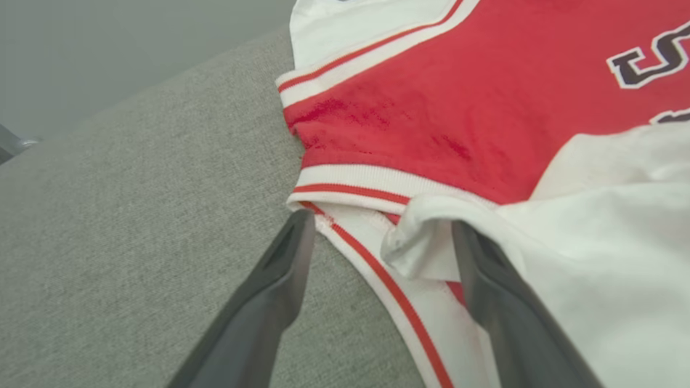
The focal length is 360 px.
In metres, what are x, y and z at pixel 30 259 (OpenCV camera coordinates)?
(-0.162, 0.034, 0.186)

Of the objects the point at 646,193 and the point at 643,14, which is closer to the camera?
the point at 646,193

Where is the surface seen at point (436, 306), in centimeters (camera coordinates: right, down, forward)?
(3.1, 3.9, 12.0)

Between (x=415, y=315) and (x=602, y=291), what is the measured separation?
0.187ft

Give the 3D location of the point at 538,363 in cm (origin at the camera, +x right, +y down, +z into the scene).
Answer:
(3.4, 3.0, 5.9)

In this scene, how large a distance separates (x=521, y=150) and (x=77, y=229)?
8.63 inches

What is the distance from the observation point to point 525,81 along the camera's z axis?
0.162m

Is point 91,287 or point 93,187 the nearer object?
point 91,287

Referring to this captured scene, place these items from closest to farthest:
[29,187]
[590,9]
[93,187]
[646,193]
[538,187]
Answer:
[646,193] → [538,187] → [590,9] → [93,187] → [29,187]

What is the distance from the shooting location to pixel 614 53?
0.528ft

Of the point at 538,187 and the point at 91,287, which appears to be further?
the point at 91,287

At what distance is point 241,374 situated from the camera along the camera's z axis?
6.4 centimetres

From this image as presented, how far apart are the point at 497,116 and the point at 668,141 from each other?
2.43 inches

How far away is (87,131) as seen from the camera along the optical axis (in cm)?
25.8

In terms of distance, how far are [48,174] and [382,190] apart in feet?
0.734

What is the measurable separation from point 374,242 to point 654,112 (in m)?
0.130

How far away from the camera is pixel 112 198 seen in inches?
7.67

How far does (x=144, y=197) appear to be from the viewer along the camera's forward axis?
18.7 cm

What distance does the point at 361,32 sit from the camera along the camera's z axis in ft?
0.729

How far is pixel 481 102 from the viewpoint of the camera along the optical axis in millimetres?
158

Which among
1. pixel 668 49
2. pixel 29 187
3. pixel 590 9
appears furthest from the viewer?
pixel 29 187

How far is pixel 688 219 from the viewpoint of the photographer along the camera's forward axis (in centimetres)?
9.8

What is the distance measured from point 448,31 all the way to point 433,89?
0.158 ft
